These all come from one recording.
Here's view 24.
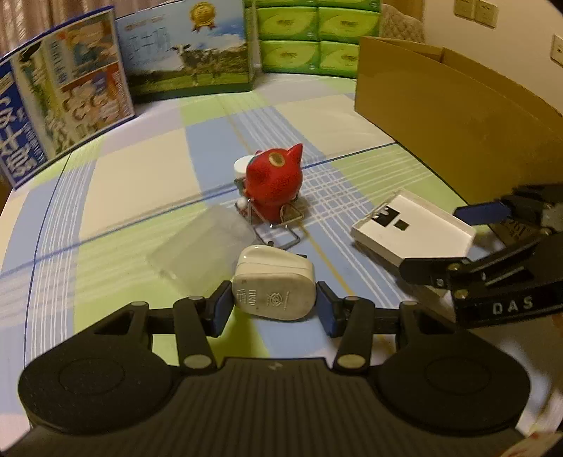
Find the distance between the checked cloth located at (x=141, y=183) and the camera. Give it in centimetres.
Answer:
~27.8 cm
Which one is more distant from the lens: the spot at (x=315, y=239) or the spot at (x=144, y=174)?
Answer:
The spot at (x=144, y=174)
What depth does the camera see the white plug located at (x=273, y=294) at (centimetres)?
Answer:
~14.4 cm
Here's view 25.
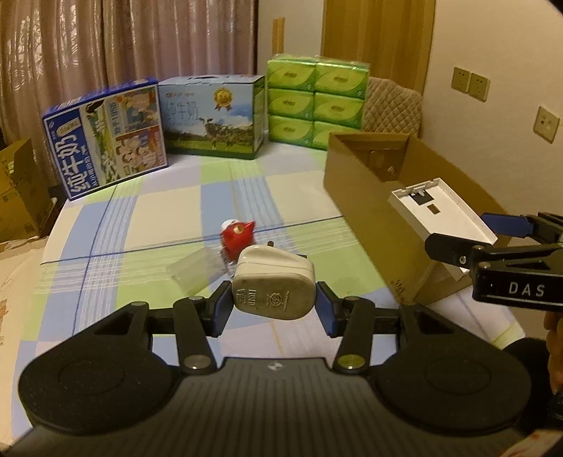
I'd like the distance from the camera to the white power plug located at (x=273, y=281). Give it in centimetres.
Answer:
~13.4 cm
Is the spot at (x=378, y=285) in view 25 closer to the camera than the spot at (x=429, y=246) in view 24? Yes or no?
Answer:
No
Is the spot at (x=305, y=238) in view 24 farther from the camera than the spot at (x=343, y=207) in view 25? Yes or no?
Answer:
No
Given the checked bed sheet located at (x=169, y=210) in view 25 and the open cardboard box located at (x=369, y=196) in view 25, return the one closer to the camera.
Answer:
The open cardboard box
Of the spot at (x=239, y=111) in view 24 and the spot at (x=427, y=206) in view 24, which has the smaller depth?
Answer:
The spot at (x=427, y=206) in view 24
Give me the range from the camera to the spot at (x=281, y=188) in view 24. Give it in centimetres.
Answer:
~19.1 cm
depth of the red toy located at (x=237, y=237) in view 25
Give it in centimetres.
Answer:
~36.2 cm
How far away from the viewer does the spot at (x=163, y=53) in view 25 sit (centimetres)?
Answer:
~116.4 cm
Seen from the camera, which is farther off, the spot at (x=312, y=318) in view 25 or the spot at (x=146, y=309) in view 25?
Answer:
The spot at (x=312, y=318) in view 25
